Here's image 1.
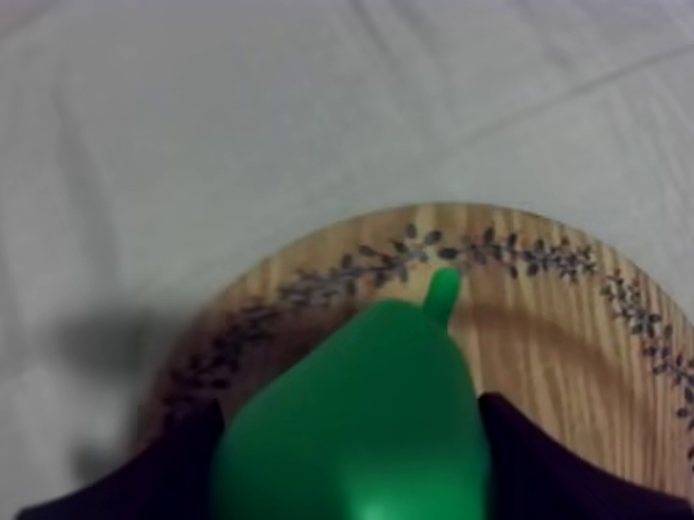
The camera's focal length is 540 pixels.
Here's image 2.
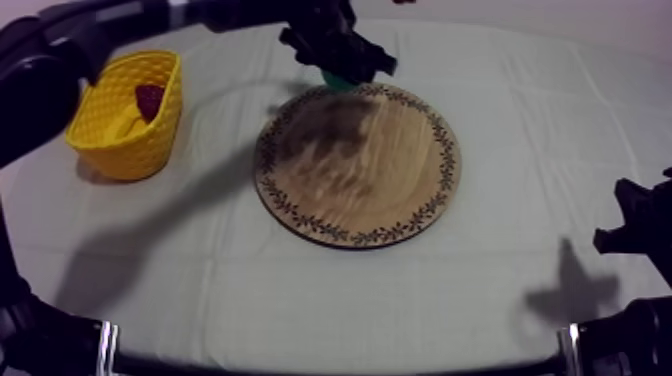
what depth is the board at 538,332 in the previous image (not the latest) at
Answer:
About 25.1 cm from the camera.
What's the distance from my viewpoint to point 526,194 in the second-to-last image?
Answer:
Roughly 27.4 cm.
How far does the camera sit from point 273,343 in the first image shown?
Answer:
Roughly 25.0 cm.
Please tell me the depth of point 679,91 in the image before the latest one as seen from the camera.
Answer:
It's 28.7 cm away.
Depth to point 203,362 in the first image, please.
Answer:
Close to 24.7 cm.
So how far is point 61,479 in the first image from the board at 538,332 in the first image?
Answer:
Roughly 26.8 cm in a straight line.
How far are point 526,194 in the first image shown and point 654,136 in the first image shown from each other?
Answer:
It's about 9.9 cm.
